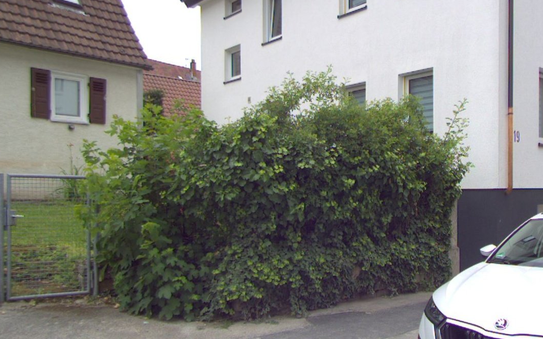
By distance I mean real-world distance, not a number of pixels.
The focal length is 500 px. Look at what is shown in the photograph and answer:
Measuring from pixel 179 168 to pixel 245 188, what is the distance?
85 cm

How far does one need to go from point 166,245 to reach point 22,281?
1.84m

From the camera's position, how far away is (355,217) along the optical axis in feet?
22.0

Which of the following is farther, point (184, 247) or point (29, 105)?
point (29, 105)

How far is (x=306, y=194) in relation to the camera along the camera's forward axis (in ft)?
20.3

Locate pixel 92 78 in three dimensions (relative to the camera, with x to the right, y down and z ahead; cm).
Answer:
(-453, -221, 1345)

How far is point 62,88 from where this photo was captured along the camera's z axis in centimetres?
1314

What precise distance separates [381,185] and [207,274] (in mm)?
2662

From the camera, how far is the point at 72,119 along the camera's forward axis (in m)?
13.0

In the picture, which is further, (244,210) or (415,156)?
(415,156)

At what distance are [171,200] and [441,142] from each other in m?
4.29

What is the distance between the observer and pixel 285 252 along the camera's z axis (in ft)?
20.0

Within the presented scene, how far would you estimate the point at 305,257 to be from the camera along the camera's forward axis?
20.1ft

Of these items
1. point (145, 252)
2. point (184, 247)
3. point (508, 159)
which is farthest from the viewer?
point (508, 159)

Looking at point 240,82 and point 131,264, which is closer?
point 131,264

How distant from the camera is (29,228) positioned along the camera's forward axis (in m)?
8.65

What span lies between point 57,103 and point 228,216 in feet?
29.1

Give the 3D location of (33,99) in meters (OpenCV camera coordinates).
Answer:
(-5.52, -1.56, 12.40)

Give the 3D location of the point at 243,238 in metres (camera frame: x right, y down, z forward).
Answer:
(-0.31, 0.76, 5.81)

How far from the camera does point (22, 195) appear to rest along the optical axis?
39.8ft

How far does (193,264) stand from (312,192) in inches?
67.4

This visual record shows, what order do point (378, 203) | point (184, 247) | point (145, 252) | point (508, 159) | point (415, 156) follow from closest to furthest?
point (145, 252), point (184, 247), point (378, 203), point (415, 156), point (508, 159)

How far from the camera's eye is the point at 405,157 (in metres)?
7.37
